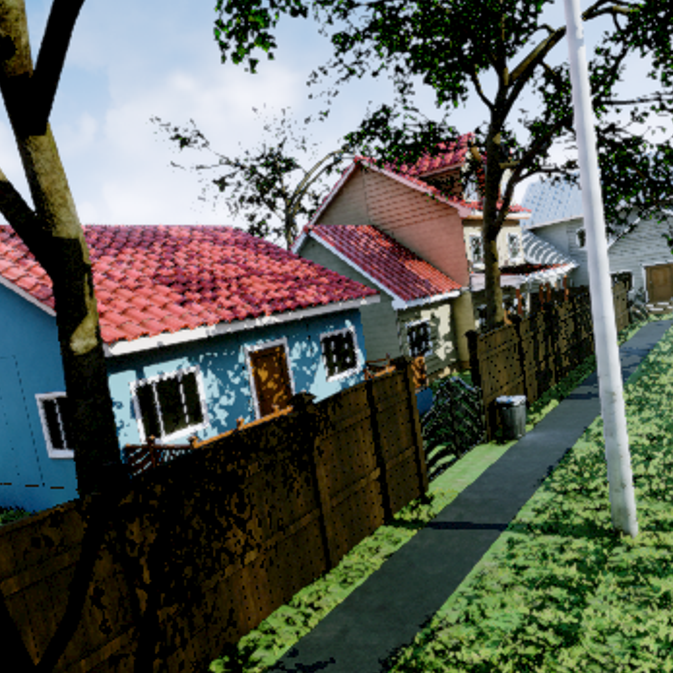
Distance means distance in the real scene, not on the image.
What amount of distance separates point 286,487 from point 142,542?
2576 mm

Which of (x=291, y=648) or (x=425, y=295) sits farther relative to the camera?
(x=425, y=295)

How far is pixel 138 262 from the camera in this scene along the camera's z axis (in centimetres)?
1510

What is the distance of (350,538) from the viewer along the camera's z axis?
9411mm

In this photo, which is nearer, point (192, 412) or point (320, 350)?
point (192, 412)

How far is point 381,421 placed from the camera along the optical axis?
418 inches

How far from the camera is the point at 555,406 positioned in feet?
57.7

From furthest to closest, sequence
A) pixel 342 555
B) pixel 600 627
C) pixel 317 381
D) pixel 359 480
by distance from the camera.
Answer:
pixel 317 381 > pixel 359 480 > pixel 342 555 > pixel 600 627

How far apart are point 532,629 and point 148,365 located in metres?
8.51

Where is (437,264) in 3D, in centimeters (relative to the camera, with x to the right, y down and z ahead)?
(403, -284, 2687)

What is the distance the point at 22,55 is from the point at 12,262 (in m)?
7.52

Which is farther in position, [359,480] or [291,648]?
[359,480]

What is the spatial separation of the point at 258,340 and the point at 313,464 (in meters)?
7.13

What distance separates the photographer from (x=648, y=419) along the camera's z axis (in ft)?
49.7

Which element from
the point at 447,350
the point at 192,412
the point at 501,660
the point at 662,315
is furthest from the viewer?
the point at 662,315

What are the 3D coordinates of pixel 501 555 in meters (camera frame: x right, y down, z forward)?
(2.28, 3.12, 8.82)

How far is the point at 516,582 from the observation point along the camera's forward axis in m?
8.00

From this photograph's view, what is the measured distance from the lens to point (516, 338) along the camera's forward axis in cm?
1730

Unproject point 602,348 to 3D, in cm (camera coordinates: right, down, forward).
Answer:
(354, 21, 892)

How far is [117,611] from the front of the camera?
5.69m

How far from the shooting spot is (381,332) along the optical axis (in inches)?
903

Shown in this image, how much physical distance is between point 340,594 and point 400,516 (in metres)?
2.63

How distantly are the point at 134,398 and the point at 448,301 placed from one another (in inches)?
679
